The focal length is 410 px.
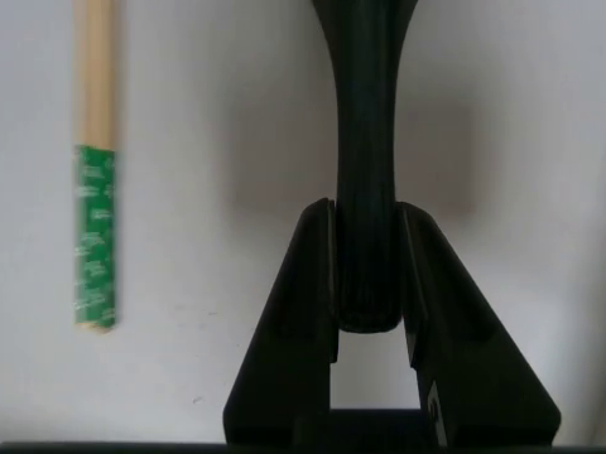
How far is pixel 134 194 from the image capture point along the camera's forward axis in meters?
0.176

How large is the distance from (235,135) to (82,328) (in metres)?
0.111

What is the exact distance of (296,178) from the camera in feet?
0.554

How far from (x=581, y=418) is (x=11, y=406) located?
10.20 inches

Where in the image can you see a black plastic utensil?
(366, 101)

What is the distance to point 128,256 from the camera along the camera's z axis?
181 millimetres

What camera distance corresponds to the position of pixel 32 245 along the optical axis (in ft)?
0.610

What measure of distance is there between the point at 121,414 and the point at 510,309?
7.19 inches

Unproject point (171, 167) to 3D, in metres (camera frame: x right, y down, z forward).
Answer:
(-0.054, -0.025, 0.175)

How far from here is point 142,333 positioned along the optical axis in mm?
189

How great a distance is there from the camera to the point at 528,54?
14.9 centimetres

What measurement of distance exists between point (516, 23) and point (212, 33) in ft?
0.376

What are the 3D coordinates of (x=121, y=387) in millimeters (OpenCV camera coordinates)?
(-83, 74, 195)

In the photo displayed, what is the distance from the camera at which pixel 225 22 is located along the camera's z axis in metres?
0.157

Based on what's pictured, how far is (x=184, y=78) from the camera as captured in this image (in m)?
0.166
